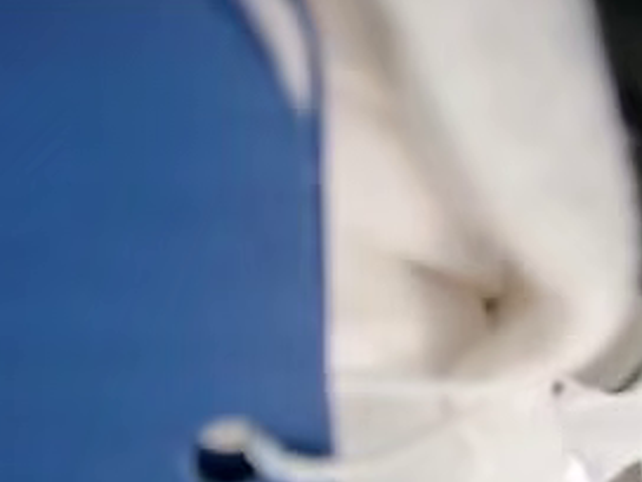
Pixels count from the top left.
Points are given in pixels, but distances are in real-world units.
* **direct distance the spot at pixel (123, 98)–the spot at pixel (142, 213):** 1.0 centimeters
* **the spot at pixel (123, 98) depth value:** 6.9 centimeters
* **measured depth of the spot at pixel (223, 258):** 7.4 centimeters
